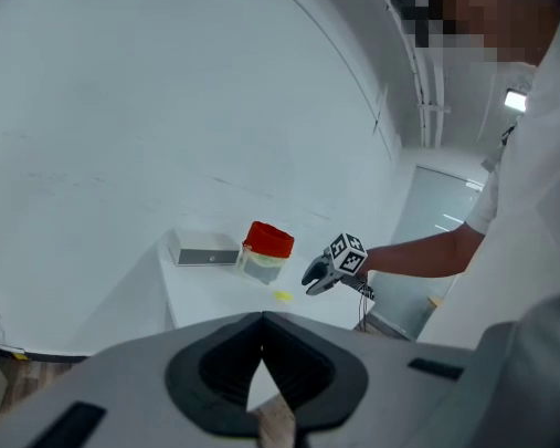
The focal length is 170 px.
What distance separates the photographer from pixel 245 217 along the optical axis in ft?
2.46

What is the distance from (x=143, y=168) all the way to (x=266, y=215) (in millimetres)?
569

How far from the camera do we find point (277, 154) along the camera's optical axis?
76.2 centimetres

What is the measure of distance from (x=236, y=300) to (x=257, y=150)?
59.0cm

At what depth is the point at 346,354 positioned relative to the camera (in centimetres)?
6.2

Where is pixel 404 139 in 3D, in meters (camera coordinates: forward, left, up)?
(2.175, -1.943, 1.299)

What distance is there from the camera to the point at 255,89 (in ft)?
1.90

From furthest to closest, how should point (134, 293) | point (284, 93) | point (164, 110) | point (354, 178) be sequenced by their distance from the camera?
point (354, 178)
point (284, 93)
point (134, 293)
point (164, 110)

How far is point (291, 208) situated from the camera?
937 mm

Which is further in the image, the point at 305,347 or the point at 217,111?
the point at 217,111

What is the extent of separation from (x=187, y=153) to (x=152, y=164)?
0.398 feet

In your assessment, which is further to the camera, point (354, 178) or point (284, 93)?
point (354, 178)

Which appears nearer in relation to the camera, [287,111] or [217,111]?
[217,111]

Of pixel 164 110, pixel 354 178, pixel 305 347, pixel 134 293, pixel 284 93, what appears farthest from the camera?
pixel 354 178

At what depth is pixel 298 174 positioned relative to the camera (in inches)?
35.20

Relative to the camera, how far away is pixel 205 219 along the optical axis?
2.051 ft

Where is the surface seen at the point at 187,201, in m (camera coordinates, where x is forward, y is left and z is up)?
(0.553, 0.337, 0.085)

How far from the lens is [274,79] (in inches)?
24.22

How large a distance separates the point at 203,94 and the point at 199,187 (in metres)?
0.34

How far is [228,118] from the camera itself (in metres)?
0.55

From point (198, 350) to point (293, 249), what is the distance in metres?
1.03

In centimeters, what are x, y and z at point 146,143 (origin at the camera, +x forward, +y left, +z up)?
(39.8, 40.7, 26.1)

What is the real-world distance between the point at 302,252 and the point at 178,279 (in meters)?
0.87
